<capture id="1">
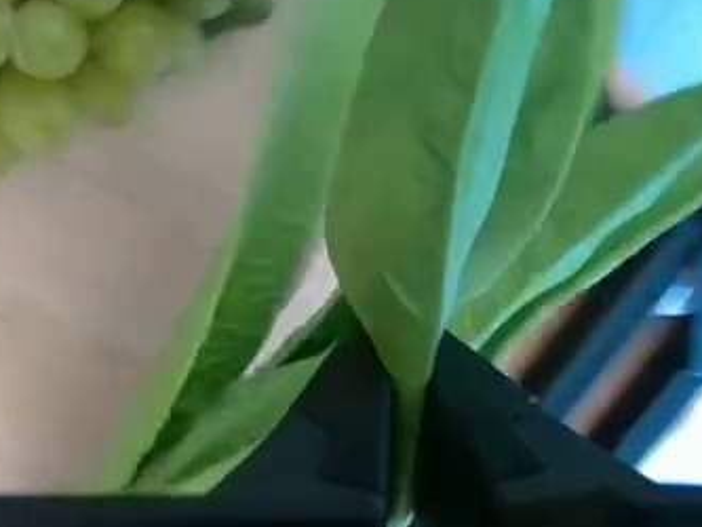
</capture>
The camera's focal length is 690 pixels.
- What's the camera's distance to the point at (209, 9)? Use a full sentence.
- Seen from the camera, the point at (209, 9) lies at a depth of 0.186 m.
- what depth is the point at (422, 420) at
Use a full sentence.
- Seen from the camera, the point at (422, 420) lies at a depth of 0.081 m.
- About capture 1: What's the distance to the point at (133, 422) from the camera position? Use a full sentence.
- Measured from the camera, the point at (133, 422) is 0.246 m away.
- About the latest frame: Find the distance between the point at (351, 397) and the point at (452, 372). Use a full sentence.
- The distance of the point at (351, 397) from the point at (452, 372) is about 0.014 m.
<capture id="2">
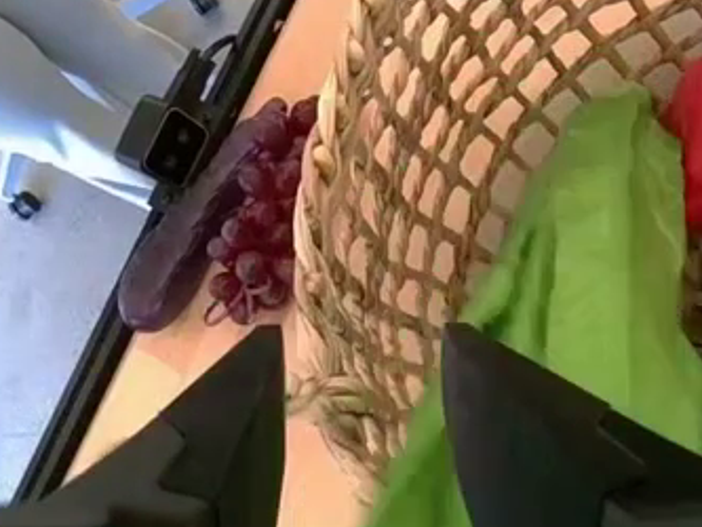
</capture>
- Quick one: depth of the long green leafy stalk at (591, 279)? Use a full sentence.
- The long green leafy stalk at (591, 279) sits 0.211 m from the camera.
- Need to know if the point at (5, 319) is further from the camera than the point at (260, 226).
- yes
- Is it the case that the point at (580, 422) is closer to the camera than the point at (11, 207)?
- yes
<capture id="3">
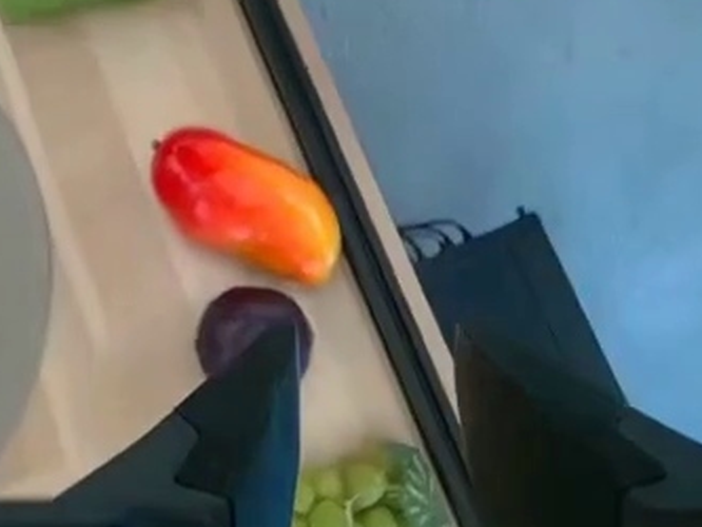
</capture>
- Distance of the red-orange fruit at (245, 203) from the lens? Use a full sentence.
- The scene depth at the red-orange fruit at (245, 203) is 0.369 m.
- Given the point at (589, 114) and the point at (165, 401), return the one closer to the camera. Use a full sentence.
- For the point at (589, 114) versus the point at (165, 401), closer to the camera is the point at (165, 401).
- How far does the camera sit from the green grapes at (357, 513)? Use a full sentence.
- The range from the camera to the green grapes at (357, 513) is 0.366 m.
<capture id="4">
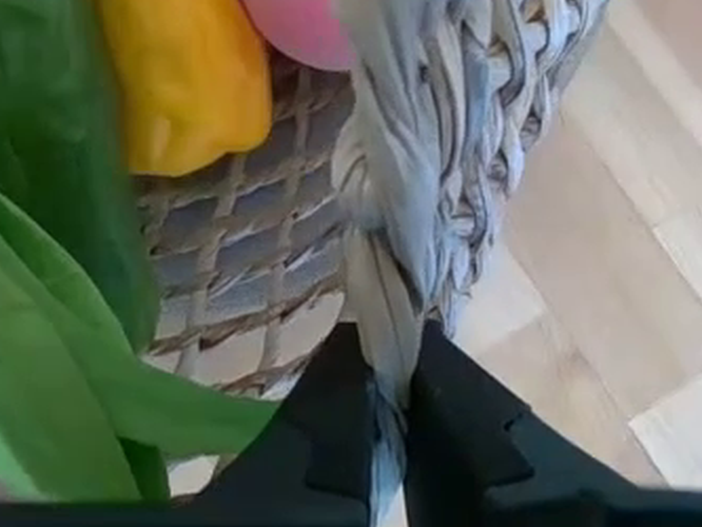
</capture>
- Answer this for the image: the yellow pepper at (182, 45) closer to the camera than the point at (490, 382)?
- no
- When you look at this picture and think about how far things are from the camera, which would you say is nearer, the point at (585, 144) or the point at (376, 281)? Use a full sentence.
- The point at (585, 144) and the point at (376, 281) differ in depth, and the closer of them is the point at (376, 281).
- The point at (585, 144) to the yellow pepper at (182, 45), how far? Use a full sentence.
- Going straight from the point at (585, 144) to the yellow pepper at (182, 45) covers 0.148 m.
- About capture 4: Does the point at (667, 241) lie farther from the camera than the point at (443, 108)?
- yes
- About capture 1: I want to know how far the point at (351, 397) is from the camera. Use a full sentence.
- Seen from the camera, the point at (351, 397) lies at a depth of 0.079 m.
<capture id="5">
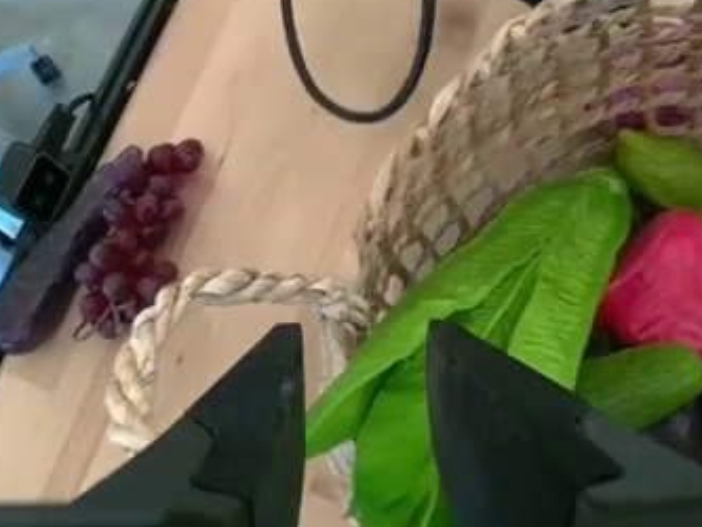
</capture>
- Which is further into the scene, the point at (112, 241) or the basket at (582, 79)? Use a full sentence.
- Between the point at (112, 241) and the basket at (582, 79), the greater distance from the camera belongs to the point at (112, 241).
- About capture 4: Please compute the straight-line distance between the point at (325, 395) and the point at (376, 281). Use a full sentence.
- Measured point to point, the point at (325, 395) and the point at (376, 281) are 0.021 m apart.
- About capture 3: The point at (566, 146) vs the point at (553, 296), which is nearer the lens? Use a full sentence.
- Of the point at (566, 146) and the point at (553, 296), the camera is closer to the point at (553, 296).
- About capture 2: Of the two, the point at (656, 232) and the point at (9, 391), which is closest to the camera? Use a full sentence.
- Depth-wise, of the point at (656, 232) and the point at (9, 391), the nearer is the point at (656, 232).
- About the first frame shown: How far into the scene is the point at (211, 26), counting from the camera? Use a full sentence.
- From where the picture was taken, the point at (211, 26) is about 0.196 m away.
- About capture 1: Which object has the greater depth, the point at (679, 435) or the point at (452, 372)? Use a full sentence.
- Of the pair the point at (679, 435) and the point at (452, 372), the one farther out is the point at (679, 435).
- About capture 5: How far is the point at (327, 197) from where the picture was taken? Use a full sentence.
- The camera sees the point at (327, 197) at a depth of 0.464 m.
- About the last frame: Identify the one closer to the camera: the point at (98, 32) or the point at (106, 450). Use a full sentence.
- Between the point at (98, 32) and the point at (106, 450), the one more in the foreground is the point at (106, 450).
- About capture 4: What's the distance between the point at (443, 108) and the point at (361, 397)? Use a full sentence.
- From the point at (443, 108) to the point at (361, 397) it is 0.043 m.
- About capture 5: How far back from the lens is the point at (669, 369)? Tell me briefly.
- The point at (669, 369) is at a depth of 0.309 m.
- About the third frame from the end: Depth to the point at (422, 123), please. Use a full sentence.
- The distance from the camera to the point at (422, 123) is 1.348 m.
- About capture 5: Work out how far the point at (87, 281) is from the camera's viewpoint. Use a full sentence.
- The z-distance from the camera to the point at (87, 281) is 0.432 m.
